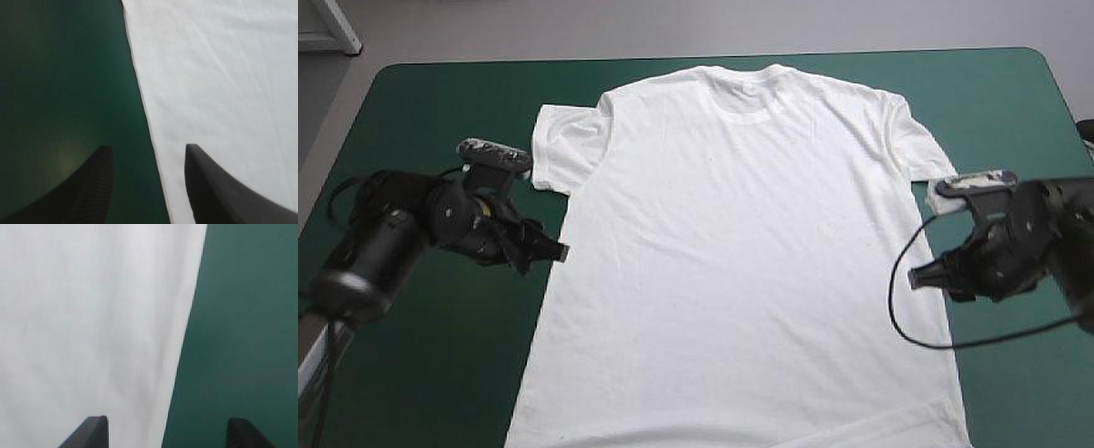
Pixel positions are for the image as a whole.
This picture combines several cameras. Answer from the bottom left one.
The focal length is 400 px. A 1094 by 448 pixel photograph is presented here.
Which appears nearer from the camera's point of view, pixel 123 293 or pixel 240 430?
pixel 240 430

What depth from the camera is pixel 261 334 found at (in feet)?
0.76

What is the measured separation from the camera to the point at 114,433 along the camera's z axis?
24.0 centimetres

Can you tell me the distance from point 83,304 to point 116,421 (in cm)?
7.2

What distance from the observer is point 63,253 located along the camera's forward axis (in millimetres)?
225

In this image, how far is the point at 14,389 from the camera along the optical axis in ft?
0.77

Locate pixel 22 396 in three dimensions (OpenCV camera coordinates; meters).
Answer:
(-0.074, 0.035, 0.237)

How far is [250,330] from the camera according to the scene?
0.760 feet

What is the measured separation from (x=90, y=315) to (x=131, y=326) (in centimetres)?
2.4

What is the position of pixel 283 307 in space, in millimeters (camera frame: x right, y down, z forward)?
(78, -16, 230)

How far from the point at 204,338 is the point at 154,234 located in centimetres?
6.6

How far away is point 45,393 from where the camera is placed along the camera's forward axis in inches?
9.32

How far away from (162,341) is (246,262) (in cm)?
6.6

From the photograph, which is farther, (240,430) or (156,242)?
(156,242)

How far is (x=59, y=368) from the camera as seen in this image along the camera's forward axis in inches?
9.24

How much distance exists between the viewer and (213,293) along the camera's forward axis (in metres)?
0.23
